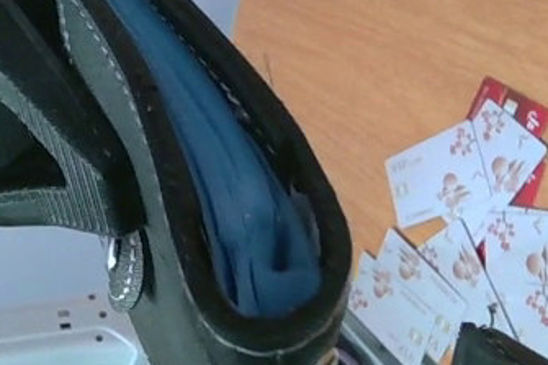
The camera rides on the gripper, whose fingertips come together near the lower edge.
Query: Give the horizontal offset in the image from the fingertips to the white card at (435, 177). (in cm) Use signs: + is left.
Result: -16.3
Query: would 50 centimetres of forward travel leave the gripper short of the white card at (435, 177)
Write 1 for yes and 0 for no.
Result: 0
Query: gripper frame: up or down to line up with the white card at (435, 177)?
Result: down
